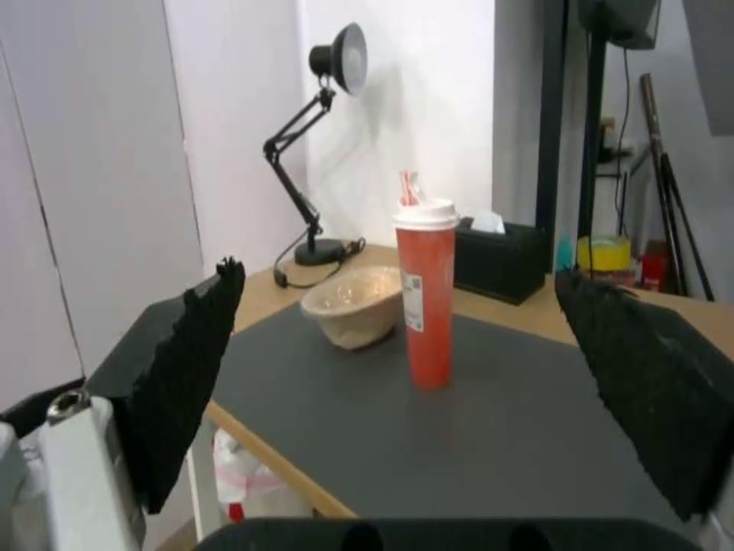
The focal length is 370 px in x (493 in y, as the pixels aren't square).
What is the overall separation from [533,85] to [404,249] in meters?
0.762

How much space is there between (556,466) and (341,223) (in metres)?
0.979

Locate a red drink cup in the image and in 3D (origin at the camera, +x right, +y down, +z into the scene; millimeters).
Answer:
[426,291], at (75, 14, 479)

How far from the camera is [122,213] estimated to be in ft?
3.672

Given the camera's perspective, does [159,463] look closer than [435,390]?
Yes

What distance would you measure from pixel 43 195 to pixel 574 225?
1678 millimetres

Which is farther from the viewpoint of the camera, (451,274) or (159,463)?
(451,274)

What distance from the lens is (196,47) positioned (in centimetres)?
117.4

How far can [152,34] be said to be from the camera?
1.119 meters

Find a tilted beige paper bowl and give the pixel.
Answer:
[355,305]

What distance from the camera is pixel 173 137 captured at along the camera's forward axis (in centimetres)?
119.7

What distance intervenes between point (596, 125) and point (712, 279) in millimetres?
1874

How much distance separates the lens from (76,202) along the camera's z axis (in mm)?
1030

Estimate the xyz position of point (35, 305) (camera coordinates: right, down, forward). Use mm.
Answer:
(-898, 59, 990)

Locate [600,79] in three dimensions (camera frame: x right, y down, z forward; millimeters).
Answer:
(807, -513, 1276)

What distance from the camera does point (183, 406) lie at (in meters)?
0.084

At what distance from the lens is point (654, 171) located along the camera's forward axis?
2342mm

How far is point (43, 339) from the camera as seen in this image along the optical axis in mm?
1010

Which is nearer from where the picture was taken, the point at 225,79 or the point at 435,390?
the point at 435,390
